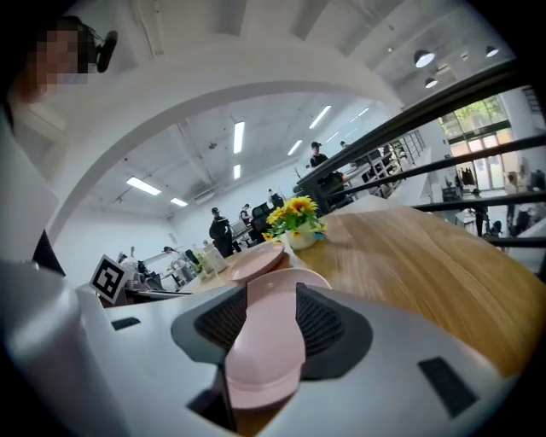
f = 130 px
Prompt: How far from the camera would you say the surface at (348, 270) is?
Response: Around 22.1 centimeters.

Prompt: Check whether the surface at (175, 160) lies at a greater depth than the surface at (175, 181).
Response: no

Prompt: checking depth order, the surface at (252, 265) or the surface at (334, 293) nearer the camera?
Response: Closer: the surface at (334, 293)

